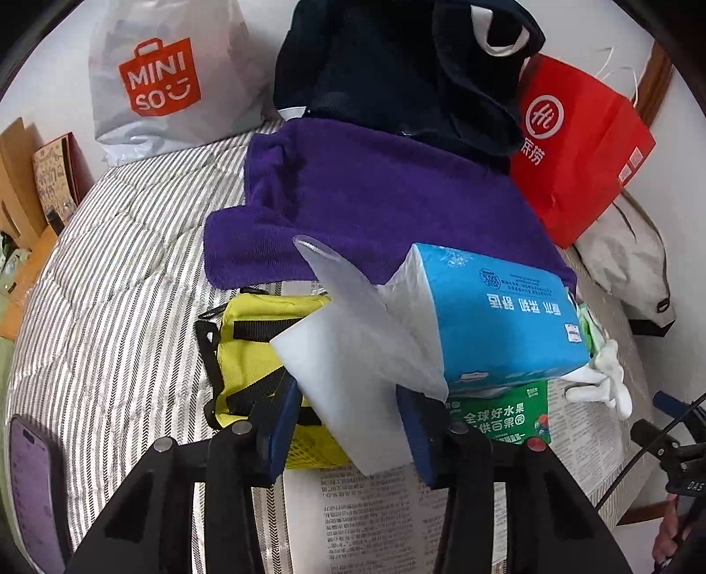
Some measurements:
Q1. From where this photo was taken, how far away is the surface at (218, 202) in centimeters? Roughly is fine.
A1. 22 cm.

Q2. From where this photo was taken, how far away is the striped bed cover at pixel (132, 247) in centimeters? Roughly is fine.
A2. 18 cm.

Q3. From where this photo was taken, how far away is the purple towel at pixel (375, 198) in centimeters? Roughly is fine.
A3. 26 cm.

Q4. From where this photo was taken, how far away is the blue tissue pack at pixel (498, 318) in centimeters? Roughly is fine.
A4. 14 cm.

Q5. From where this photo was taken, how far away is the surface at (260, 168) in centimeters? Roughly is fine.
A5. 19 cm.

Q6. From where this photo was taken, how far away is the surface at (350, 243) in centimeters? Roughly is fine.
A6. 18 cm.

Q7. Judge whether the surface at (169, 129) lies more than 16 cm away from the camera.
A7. Yes.

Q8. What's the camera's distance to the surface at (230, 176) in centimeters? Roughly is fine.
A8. 25 cm.

